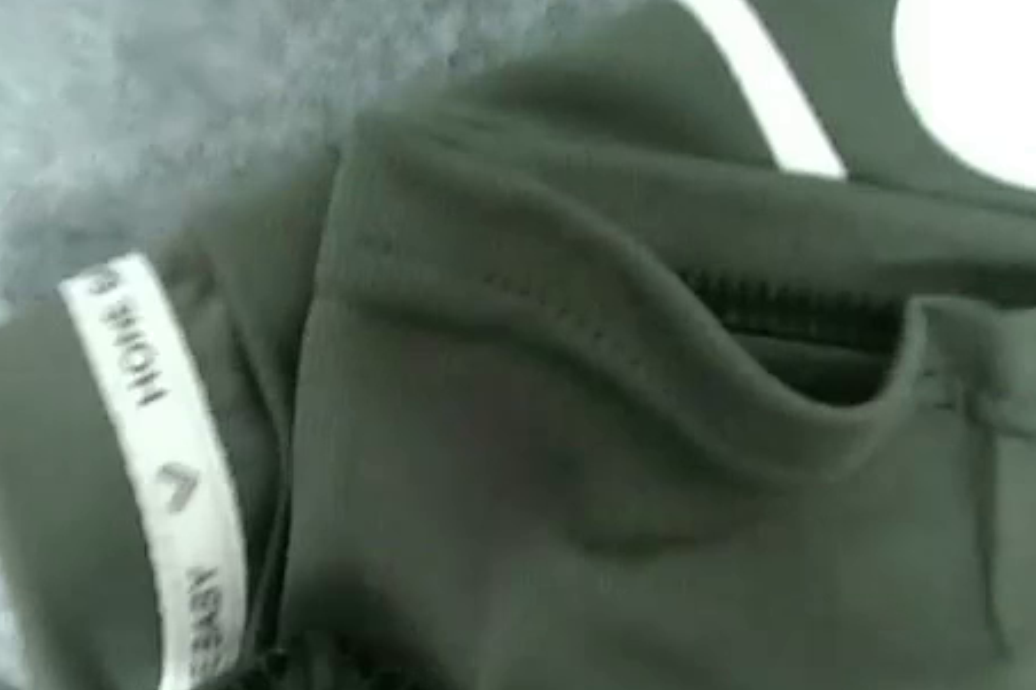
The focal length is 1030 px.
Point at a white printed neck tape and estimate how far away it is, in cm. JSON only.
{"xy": [161, 461], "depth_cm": 11.5}
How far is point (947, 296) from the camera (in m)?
0.120
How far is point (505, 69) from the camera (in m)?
0.119
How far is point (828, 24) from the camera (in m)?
0.116
